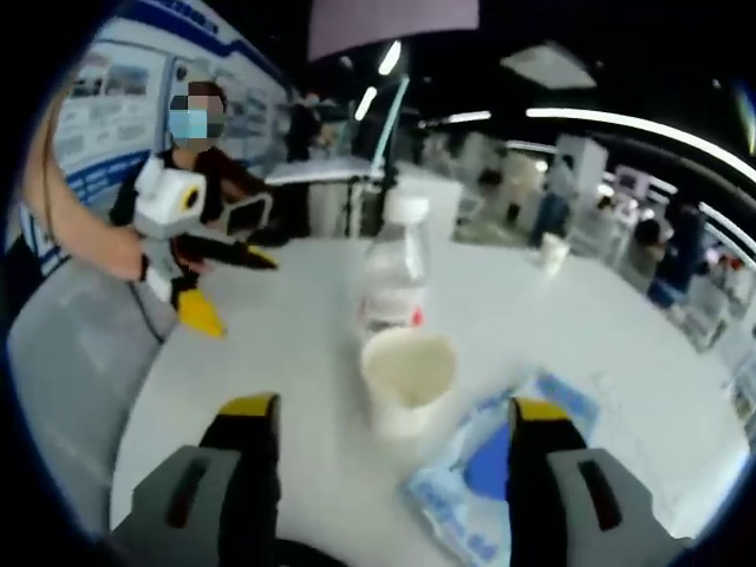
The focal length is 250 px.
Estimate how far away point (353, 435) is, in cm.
18.8
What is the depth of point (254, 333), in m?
0.275
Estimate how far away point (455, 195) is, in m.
1.887
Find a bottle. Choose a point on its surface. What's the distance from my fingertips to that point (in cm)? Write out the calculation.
Where the fingertips would meet: pixel (411, 391), depth ≈ 12.8 cm
Bottle: pixel (395, 284), depth ≈ 18.6 cm
Ahead = object depth - fingertip depth = 18.6 - 12.8 = 5.8 cm
Right of the fingertips ≈ -0.8 cm
Down from the fingertips ≈ -5.9 cm
Distance = sqrt(ahead^2 + right^2 + down^2) = sqrt(5.8^2 + (-0.8)^2 + (-5.9)^2) = 8.3 cm
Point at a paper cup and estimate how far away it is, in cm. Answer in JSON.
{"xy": [408, 365], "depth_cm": 20.5}
